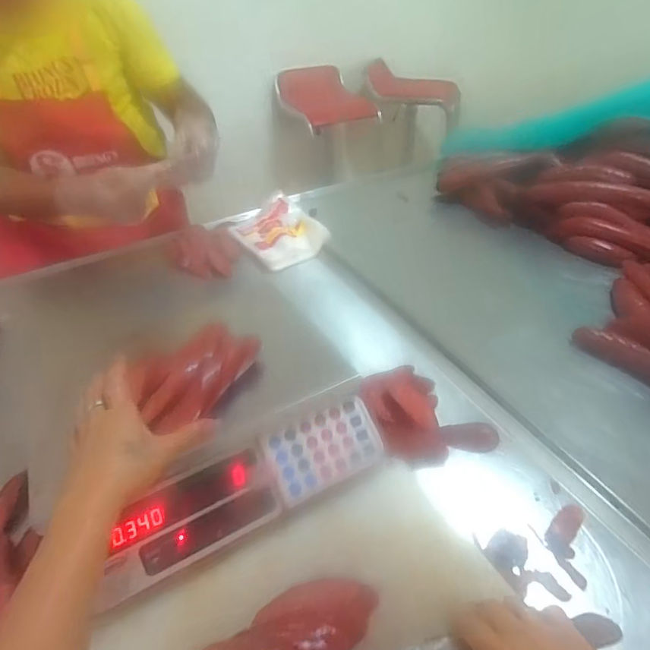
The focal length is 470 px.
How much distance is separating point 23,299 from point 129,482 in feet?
2.339

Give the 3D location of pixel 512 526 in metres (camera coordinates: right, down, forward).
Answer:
(0.209, 0.224, 0.521)

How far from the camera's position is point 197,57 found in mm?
2222

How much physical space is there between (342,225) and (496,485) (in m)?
0.863

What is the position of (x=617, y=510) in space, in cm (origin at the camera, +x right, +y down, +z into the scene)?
(32.0, 20.3, 51.3)

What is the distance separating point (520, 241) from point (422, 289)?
0.276 metres

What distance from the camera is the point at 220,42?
7.163 ft

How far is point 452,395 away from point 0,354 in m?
0.765

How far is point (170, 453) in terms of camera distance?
41.6cm

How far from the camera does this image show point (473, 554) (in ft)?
1.548

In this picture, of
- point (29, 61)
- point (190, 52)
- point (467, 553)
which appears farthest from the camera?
point (190, 52)

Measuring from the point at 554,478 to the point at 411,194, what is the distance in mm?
851

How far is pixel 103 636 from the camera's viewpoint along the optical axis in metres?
0.417

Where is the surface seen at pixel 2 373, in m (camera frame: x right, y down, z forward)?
(-0.529, 0.079, 0.769)

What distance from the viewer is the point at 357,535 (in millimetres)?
485

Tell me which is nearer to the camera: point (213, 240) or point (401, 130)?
point (213, 240)

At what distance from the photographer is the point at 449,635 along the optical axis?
411mm

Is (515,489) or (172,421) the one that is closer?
(172,421)

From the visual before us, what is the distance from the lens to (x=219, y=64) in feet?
7.369

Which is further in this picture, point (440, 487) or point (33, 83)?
point (33, 83)

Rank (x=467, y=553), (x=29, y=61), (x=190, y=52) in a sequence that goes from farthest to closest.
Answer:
(x=190, y=52), (x=29, y=61), (x=467, y=553)

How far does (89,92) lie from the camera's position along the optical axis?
1.089m

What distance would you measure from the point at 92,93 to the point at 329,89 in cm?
149.2
